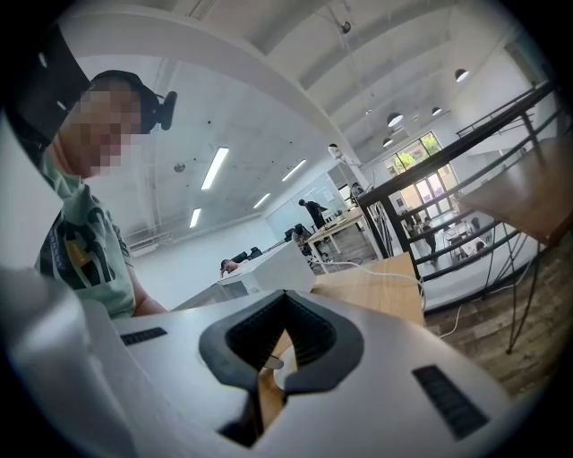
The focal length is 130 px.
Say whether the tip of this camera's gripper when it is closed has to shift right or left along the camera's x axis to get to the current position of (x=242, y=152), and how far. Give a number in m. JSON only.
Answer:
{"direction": "left", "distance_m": 1.283}

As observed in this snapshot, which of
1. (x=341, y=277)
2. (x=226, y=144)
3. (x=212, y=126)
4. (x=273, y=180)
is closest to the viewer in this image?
(x=341, y=277)

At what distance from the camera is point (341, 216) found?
2167 millimetres

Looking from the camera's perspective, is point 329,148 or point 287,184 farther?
point 287,184

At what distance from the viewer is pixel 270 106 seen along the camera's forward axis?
2427 mm

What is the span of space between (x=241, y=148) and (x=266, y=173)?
6.510 ft

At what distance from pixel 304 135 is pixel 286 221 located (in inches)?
148.78

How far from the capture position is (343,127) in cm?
401.9

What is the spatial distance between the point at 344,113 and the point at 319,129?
290.6 centimetres

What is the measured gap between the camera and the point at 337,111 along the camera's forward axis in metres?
3.166

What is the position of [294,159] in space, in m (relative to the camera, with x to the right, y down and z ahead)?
(0.275, -2.787, 5.216)

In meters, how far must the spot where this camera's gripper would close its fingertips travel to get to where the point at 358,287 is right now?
0.461

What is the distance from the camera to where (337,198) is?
5200mm

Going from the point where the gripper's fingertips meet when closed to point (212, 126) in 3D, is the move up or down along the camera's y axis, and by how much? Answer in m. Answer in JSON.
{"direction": "up", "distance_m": 2.153}

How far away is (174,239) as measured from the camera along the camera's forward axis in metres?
4.303

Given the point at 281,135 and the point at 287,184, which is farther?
the point at 287,184

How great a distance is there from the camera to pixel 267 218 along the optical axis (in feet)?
23.140

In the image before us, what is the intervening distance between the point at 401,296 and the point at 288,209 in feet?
20.225

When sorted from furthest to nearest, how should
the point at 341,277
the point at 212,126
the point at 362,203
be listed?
the point at 212,126 > the point at 362,203 > the point at 341,277

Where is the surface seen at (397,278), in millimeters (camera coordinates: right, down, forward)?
(352, 164, 351)

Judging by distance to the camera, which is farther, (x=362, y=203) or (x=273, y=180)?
(x=273, y=180)

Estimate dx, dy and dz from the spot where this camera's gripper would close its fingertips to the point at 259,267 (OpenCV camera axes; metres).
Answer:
(-0.090, 0.086, 0.344)

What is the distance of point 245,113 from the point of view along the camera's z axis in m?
2.330

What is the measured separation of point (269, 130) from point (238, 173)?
70.29 inches

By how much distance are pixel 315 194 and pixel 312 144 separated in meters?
2.030

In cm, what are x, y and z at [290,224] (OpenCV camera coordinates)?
(15.0, -16.6, 643.3)

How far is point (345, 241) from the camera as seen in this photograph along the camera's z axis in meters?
3.584
